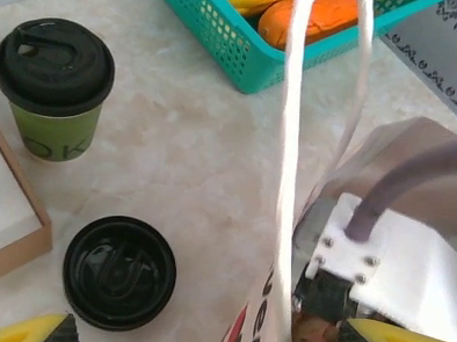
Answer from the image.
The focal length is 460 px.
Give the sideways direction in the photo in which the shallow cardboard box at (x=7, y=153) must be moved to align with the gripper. Right.
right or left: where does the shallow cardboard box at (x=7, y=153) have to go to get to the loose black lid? Right.
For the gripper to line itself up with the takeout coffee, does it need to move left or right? Left.
